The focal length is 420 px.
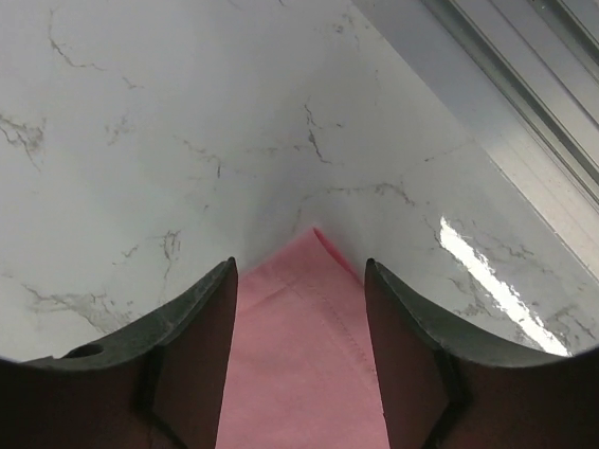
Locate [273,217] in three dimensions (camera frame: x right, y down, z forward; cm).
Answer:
(-1.0, -0.3, 15.8)

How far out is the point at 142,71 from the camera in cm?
15.6

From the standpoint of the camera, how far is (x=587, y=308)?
145 mm

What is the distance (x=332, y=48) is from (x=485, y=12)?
0.052 metres

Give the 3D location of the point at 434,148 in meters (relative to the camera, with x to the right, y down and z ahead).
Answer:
(0.047, -0.026, 0.143)

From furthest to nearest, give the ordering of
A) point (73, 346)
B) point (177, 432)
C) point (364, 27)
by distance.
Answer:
point (73, 346)
point (364, 27)
point (177, 432)

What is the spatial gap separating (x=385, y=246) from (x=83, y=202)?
12.4cm

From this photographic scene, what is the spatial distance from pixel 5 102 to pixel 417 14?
0.166 meters

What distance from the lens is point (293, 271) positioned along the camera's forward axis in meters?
0.161

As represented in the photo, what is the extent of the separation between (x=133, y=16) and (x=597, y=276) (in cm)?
19.3

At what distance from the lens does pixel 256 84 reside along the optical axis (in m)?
0.149

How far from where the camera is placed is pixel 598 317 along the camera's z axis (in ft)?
0.475

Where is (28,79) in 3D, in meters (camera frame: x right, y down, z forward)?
(-0.109, -0.058, 0.165)

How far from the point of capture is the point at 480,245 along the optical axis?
14.7 centimetres

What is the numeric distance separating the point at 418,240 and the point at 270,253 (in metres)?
0.056

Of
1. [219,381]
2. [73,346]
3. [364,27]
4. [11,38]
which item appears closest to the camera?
[219,381]

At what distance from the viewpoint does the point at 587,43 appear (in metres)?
0.131

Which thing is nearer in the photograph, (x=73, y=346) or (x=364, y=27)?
(x=364, y=27)

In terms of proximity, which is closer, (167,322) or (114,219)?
(167,322)

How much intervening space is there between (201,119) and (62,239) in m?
0.082

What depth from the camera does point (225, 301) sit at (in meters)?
0.124

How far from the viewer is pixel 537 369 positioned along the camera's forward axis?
0.041 m

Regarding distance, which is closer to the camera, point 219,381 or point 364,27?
point 219,381
